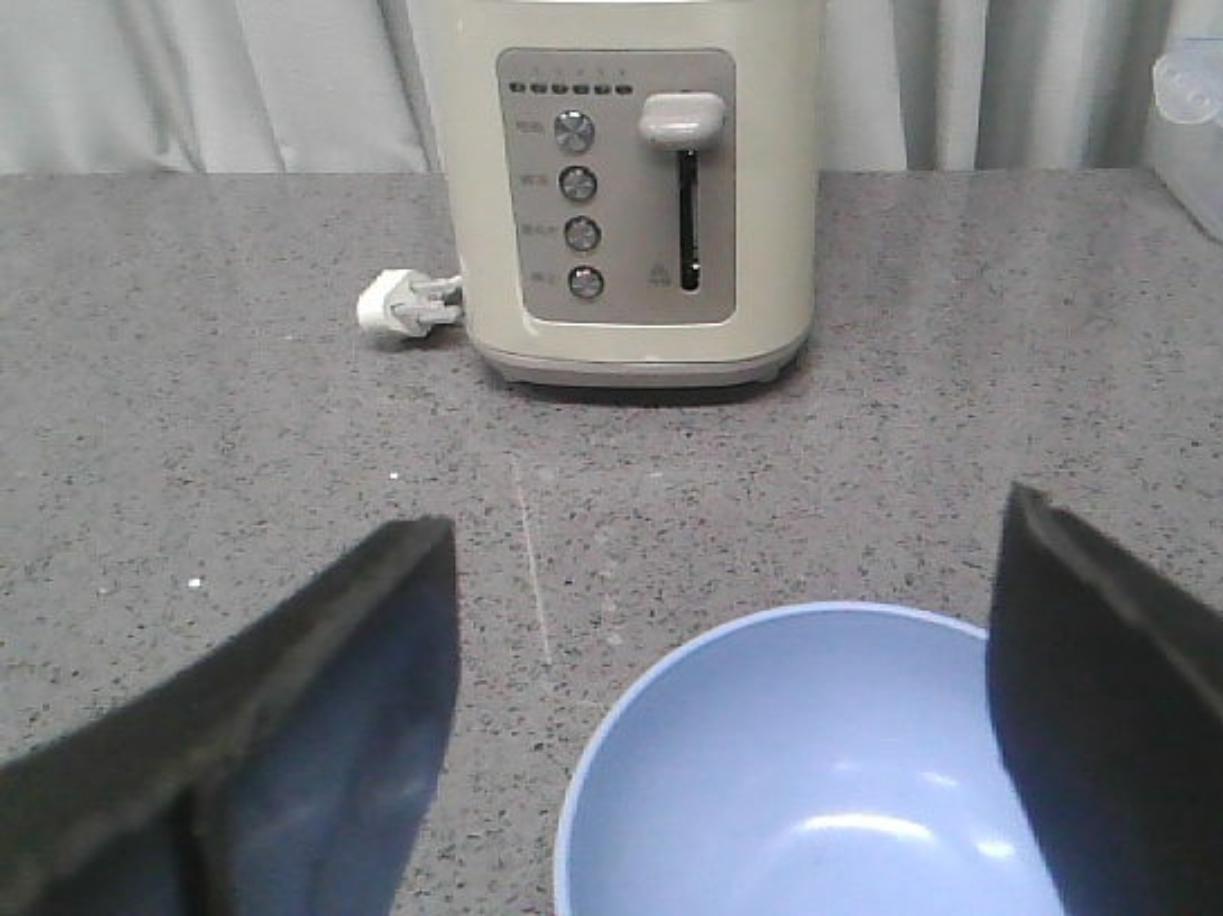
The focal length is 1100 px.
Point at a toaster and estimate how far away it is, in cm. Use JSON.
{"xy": [624, 5], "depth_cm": 36.8}
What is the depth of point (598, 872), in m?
0.24
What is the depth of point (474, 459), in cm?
43.4
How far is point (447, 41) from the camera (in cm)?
38.6
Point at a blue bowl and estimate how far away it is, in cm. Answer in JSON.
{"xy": [799, 764], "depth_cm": 29.0}
